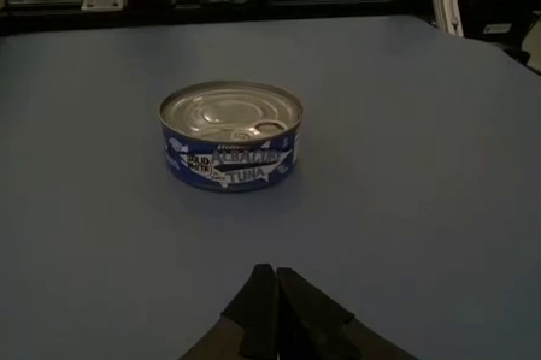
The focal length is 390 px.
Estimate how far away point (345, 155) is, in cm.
25.4
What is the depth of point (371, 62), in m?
0.39
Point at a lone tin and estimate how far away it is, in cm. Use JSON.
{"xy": [229, 134], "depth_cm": 21.9}
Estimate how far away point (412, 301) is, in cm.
16.5
